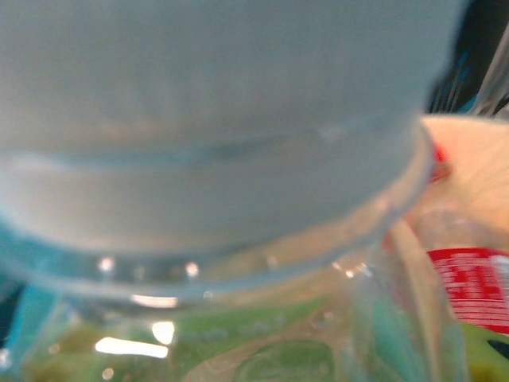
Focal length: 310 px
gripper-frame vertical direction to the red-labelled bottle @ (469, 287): down
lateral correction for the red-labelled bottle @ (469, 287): right
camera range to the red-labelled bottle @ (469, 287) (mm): 136
